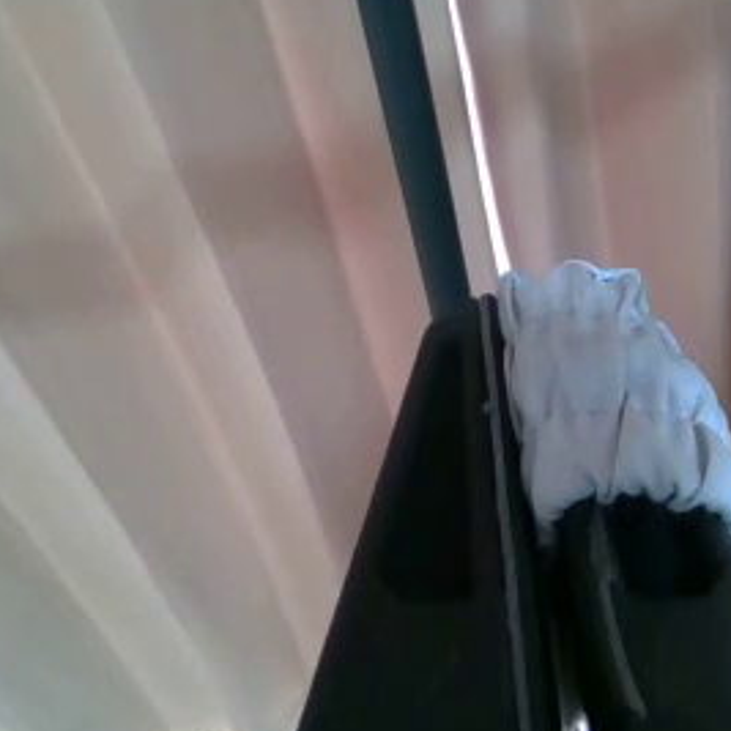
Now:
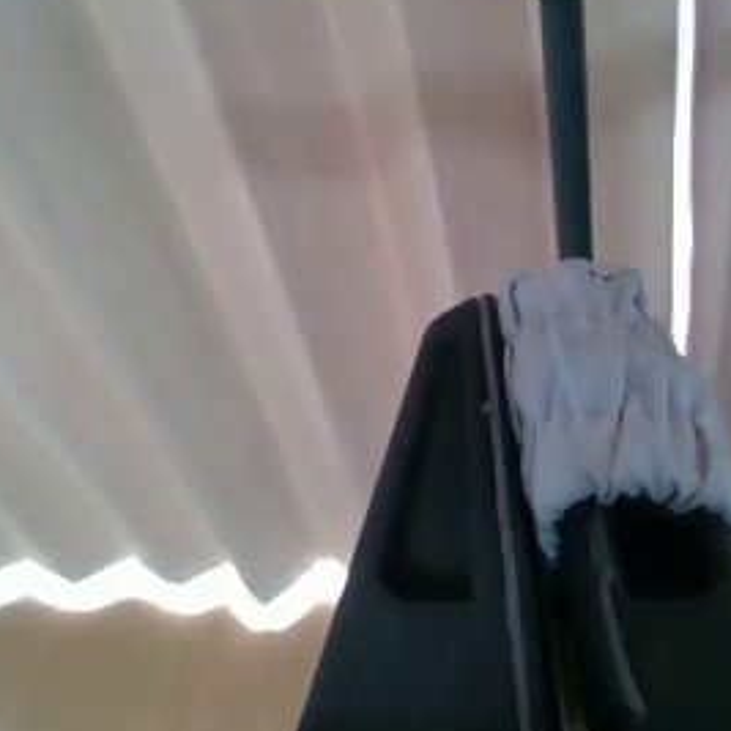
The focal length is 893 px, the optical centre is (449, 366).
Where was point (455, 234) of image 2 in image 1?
[260, 341]
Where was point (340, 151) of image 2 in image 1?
[103, 278]
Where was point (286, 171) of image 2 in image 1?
[40, 316]
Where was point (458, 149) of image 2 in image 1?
[242, 243]
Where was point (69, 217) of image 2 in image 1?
out of view
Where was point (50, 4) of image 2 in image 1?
out of view
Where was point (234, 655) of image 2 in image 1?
out of view
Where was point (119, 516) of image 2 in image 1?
out of view
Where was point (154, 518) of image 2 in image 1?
out of view
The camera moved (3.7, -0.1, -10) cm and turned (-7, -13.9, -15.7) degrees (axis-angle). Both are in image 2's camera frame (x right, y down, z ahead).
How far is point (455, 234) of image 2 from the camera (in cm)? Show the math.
In image 1: (260, 341)
Lens distortion: small
Corrected for the turn = (260, 341) rotated by (7, 13.9, 15.7) degrees = (505, 213)
Parallax in x = 505 - 455 = 50 px
Pixels from centre = 505 - 449 = 56 px
Depth = (focal length · move right - pixels from centre · move ahead) / parallax = (893 · 3.7 - 56 · (-10)) / 50 = (3304.1 - (-560)) / 50 = 3864.1 / 50 = 77.3 cm
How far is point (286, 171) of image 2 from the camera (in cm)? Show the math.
In image 1: (40, 316)
Lens distortion: small
Corrected for the turn = (40, 316) rotated by (7, 13.9, 15.7) degrees = (313, 139)
Parallax in y = 139 - 171 = -32 px
Pixels from centre = 139 - 366 = -227 px
Depth = (focal length · move down - pixels from centre · move ahead) / parallax = (893 · (-0.1) - (-227) · (-10)) / (-32) = (-89.3 - 2270) / (-32) = -2359.3 / (-32) = 73.7 cm
